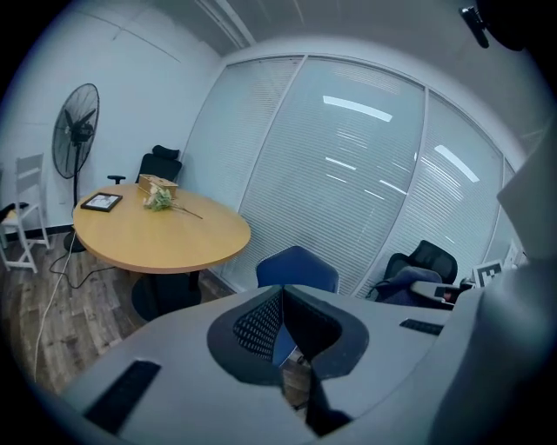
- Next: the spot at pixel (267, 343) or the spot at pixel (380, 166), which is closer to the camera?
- The spot at pixel (267, 343).
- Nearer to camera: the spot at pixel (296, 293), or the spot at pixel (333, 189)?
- The spot at pixel (296, 293).
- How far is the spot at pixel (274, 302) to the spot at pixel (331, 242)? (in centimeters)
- 81.9 cm.
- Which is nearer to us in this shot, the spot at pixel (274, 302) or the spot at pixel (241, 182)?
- The spot at pixel (274, 302).
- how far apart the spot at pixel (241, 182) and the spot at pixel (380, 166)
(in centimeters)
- 100.9 cm.
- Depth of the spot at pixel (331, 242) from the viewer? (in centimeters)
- 83.0 cm.
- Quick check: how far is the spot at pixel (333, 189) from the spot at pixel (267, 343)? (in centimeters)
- 85.9 cm.
